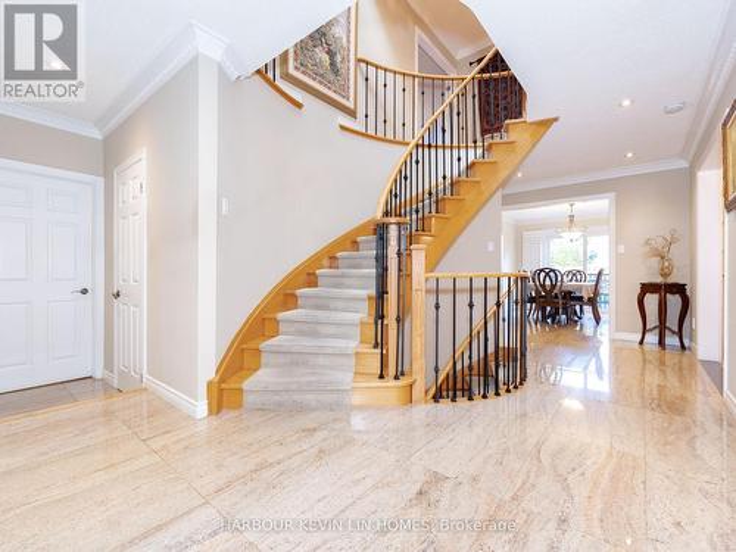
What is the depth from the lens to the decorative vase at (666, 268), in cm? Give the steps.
Edge pixels: (666, 257), (666, 281)
Physical size parallel to the image plane ~ 29.9 cm
Size in the image = 281 - 257 = 24 px
Focal length ~ 350 px
Distance from the camera = focal length * physical size / size in the image = 350 * 29.9 / 24 = 436.0 cm
